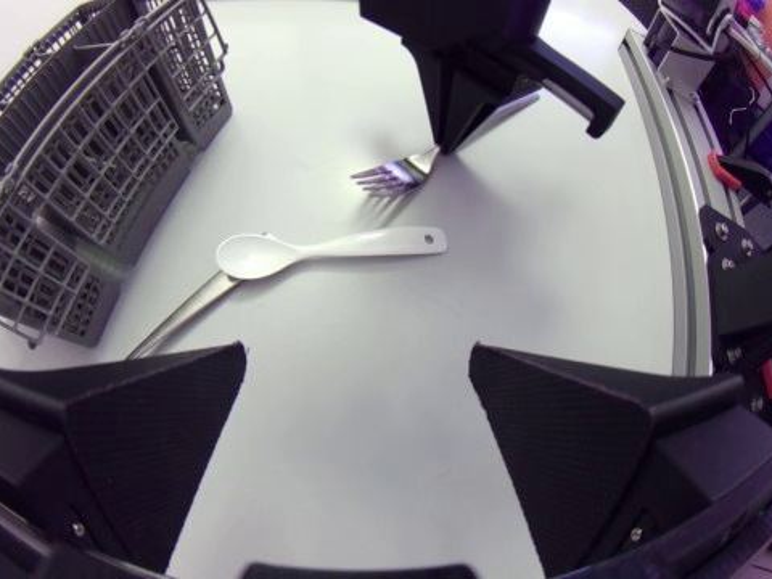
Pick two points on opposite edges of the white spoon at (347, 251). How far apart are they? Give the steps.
True span ≈ 13.0 cm
Edge pixels: (217, 258), (446, 246)
Span in pixels = √((446 - 217)² + (258 - 246)²) = 229 px
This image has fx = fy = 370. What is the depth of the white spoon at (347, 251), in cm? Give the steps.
Depth = focal length × true span / span in pixels = 370 × 13.0 / 229 = 21.0 cm
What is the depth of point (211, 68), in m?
0.21
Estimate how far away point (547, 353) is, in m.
0.18
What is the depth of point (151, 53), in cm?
15.5
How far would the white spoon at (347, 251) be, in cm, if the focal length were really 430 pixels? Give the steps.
Depth = focal length × true span / span in pixels = 430 × 13.0 / 229 = 24.4 cm
